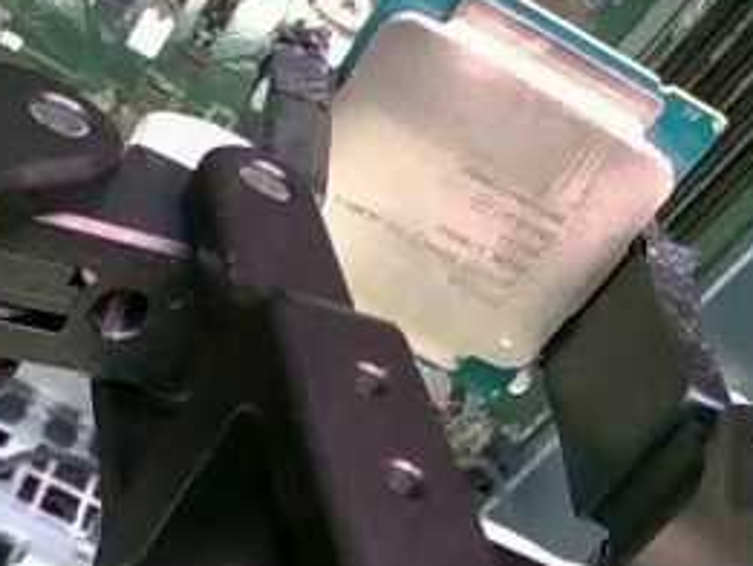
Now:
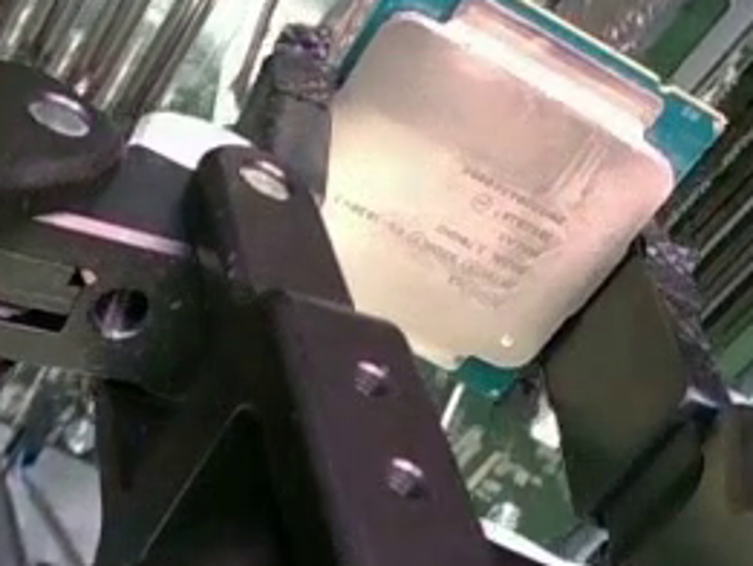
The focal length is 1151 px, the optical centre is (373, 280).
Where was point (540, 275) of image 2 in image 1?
moved
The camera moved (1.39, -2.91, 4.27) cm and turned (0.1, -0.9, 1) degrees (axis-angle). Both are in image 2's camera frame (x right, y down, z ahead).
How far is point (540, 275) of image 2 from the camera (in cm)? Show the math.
Same point in image 1: it moved, so can't triangulate
Depth by eye ~ 15.5 cm
